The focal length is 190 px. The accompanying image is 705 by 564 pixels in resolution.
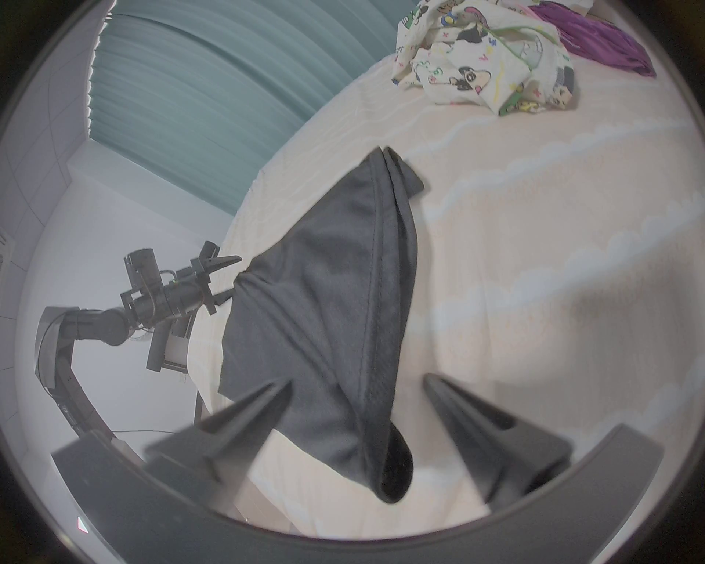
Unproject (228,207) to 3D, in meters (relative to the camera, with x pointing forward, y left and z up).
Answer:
(2.100, 1.584, 0.962)

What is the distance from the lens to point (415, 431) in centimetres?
7.9

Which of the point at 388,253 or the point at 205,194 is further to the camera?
the point at 205,194

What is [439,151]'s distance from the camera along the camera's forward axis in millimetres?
139

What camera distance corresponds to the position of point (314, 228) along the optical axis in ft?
0.678

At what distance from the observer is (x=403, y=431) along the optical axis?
0.273 feet

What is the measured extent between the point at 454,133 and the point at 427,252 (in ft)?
0.412

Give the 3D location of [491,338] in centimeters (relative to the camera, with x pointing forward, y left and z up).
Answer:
(7.5, -6.5, -2.6)

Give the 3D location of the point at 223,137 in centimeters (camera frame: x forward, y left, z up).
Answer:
(126.8, 117.8, 131.7)

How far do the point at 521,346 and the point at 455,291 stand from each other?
0.142ft

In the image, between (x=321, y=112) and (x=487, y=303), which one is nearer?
(x=487, y=303)

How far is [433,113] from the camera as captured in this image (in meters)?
0.163

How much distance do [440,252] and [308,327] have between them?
0.124 metres

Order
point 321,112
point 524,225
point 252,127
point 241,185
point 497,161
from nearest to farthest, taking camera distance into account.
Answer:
point 524,225 < point 497,161 < point 321,112 < point 252,127 < point 241,185

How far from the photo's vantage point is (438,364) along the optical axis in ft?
0.284

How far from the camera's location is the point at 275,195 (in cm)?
47.2

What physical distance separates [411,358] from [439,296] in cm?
3.7

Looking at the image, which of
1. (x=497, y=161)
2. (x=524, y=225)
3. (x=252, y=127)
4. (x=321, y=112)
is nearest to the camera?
(x=524, y=225)

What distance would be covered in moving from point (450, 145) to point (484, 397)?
184 mm

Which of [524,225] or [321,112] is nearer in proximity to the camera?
[524,225]

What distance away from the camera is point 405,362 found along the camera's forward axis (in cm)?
10.1

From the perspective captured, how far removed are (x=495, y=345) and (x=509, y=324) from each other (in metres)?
0.012

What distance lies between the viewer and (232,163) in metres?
1.552
